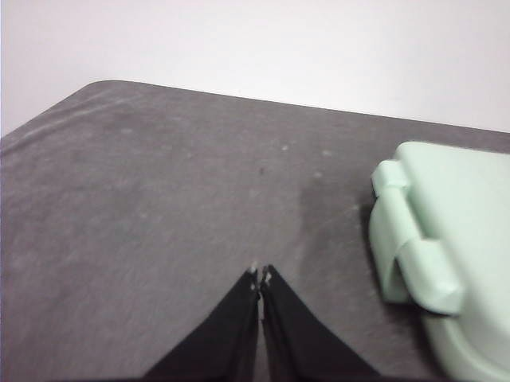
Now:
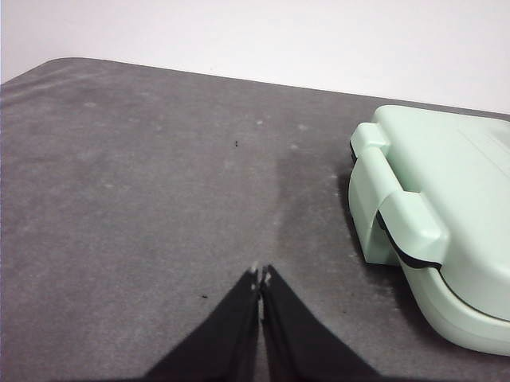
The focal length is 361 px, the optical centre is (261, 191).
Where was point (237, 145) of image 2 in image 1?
[262, 172]
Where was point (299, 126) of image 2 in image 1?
[323, 152]
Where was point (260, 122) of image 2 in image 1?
[285, 147]
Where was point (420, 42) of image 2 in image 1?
[448, 66]
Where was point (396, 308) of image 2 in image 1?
[413, 350]
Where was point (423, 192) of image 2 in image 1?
[442, 241]
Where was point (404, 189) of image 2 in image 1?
[424, 234]
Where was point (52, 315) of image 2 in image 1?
[93, 345]
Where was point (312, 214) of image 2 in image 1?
[334, 247]
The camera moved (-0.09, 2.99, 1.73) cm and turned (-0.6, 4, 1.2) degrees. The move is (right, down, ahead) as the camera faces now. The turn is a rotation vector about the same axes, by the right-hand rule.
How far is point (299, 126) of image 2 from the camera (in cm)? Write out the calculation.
Match in image 1: (323, 152)
Lens distortion: small
Corrected for the turn = (323, 152) rotated by (0.6, -4, -1.2) degrees = (297, 148)
Parallax in y = 148 - 126 = 22 px
Pixels from centre = 148 - 191 = -43 px
Depth = (focal length · move down - pixels from centre · move ahead) / parallax = (361 · 2.99 - (-43) · 1.73) / 22 = (1079.39 - (-74.39)) / 22 = 1153.78 / 22 = 52.4 cm
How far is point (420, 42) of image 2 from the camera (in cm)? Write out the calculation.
Match in image 1: (448, 66)
Lens distortion: small
Corrected for the turn = (448, 66) rotated by (0.6, -4, -1.2) degrees = (415, 62)
Parallax in y = 62 - 42 = 20 px
Pixels from centre = 62 - 191 = -129 px
Depth = (focal length · move down - pixels from centre · move ahead) / parallax = (361 · 2.99 - (-129) · 1.73) / 20 = (1079.39 - (-223.17)) / 20 = 1302.56 / 20 = 65.1 cm
